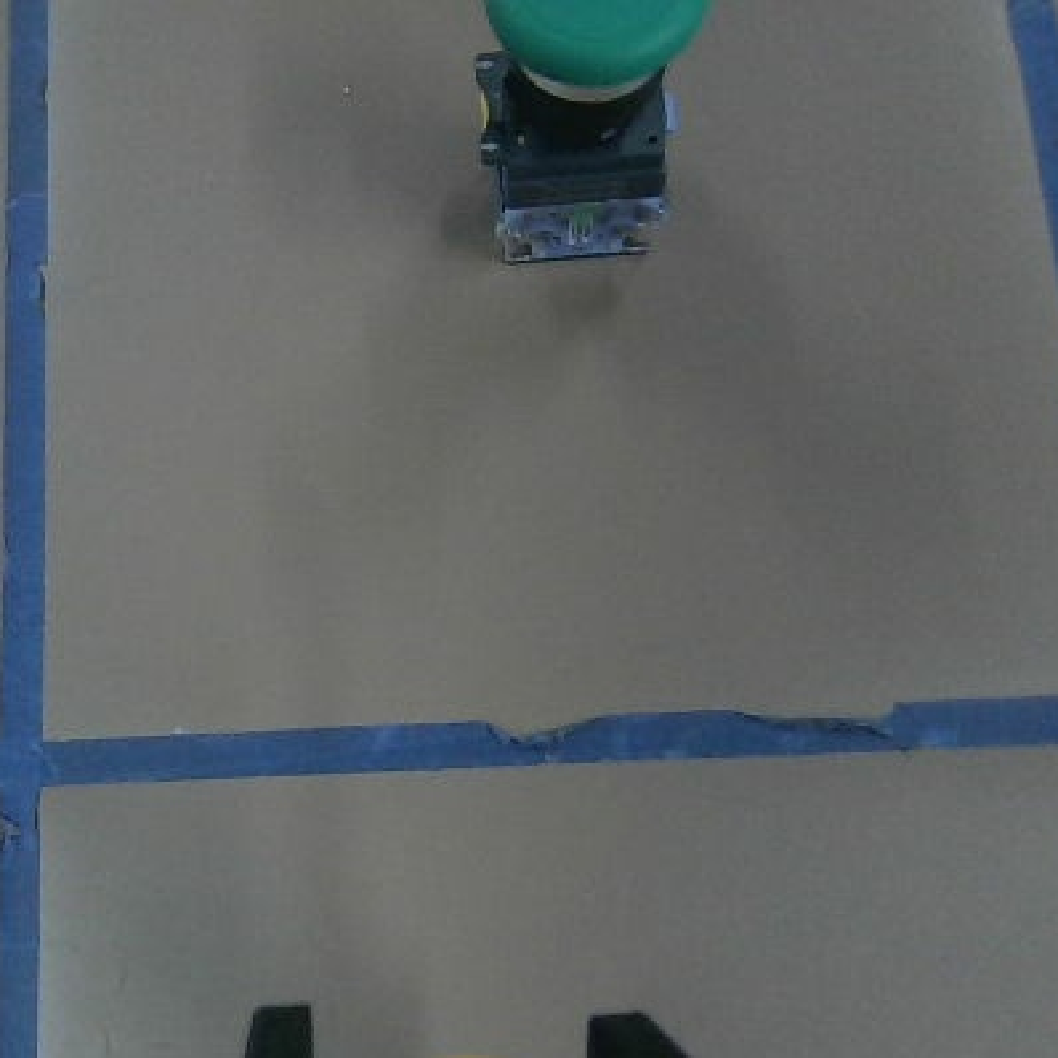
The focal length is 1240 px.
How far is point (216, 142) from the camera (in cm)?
29.3
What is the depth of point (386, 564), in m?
0.270
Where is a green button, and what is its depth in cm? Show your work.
Pixel: (578, 41)
Endpoints: (503, 43), (687, 43)
Span in the image = 687 - 503 = 184 px
Physical span ≈ 3.0 cm
Distance = focal length * physical span / span in the image = 1240 * 3.0 / 184 = 20.2 cm
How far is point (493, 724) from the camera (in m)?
0.261
